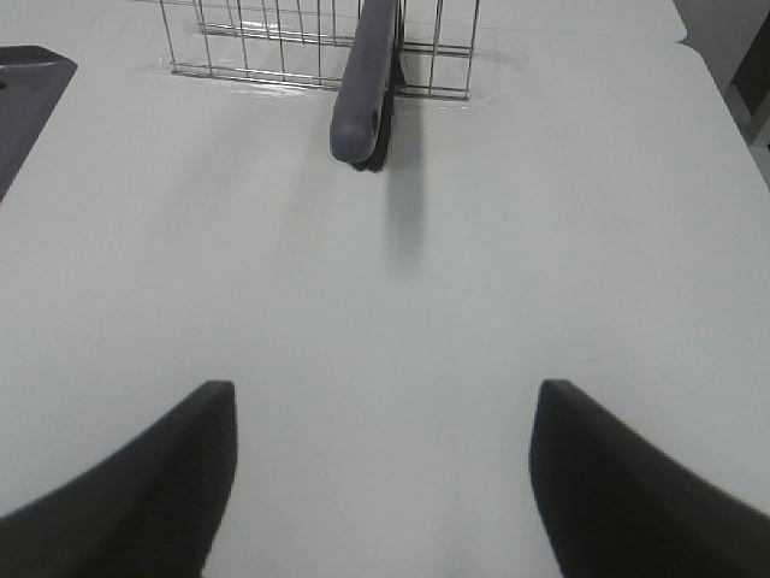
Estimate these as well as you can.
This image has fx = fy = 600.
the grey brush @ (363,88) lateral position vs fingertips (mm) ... left: 7
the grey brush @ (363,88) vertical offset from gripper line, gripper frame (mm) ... up: 43
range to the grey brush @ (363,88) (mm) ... 368
